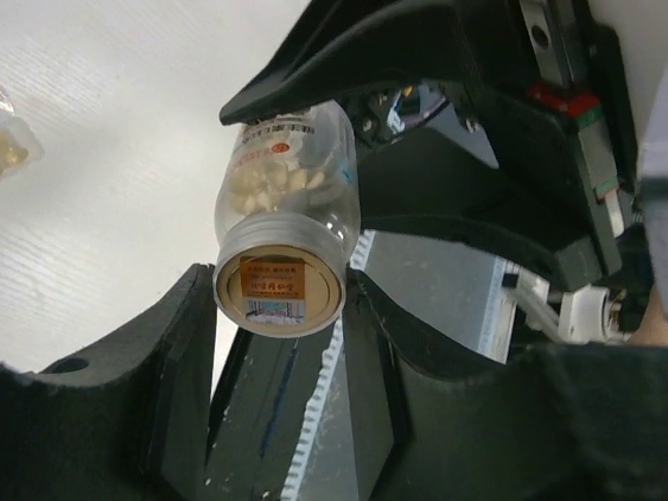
the bottle observed depth: 0.140 metres
gripper opening for the bottle: 0.050 metres
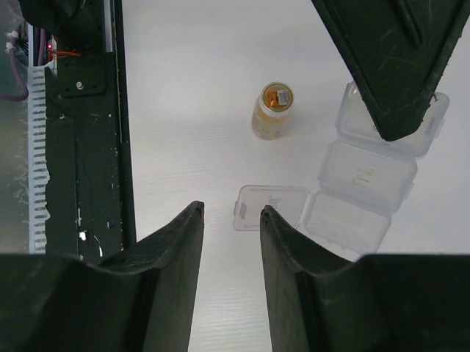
the amber vial observed depth: 0.331 metres
gripper opening for the amber vial: 0.044 metres
